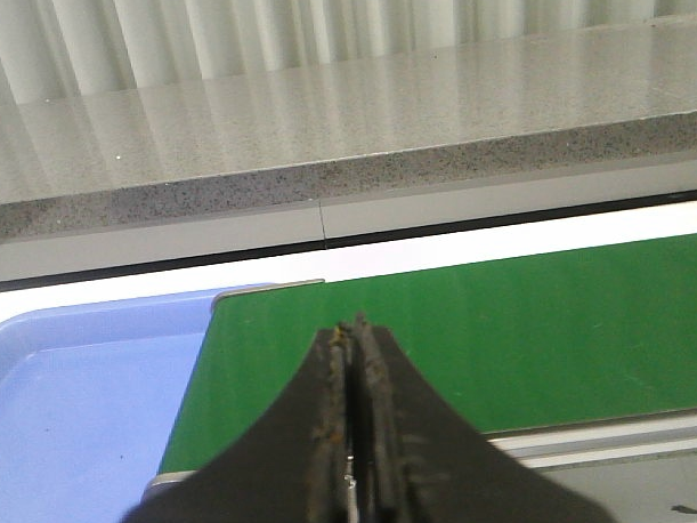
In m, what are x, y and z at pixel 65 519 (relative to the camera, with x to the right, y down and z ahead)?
(-0.159, 0.145, 0.324)

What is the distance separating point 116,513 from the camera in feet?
1.056

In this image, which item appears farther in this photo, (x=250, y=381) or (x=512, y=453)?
(x=250, y=381)

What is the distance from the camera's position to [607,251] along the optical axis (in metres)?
0.370

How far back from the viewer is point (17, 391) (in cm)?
43.0

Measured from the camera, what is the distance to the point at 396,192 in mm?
561

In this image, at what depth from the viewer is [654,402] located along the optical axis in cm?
25.2

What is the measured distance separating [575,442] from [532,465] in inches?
0.84

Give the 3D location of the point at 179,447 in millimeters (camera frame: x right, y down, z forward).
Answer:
(-79, 87, 269)

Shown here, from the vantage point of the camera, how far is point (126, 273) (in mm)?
596

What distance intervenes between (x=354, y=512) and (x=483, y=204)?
0.505m

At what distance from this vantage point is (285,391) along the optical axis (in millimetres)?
92

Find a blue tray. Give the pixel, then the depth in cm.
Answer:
[84, 400], 41.0 cm

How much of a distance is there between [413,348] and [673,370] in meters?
0.124

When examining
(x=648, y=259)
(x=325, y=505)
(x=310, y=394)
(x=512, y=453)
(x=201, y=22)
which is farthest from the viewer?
(x=201, y=22)

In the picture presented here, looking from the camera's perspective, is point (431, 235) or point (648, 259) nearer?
point (648, 259)

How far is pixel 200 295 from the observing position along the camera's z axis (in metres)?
0.463

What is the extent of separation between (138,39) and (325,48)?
318 mm
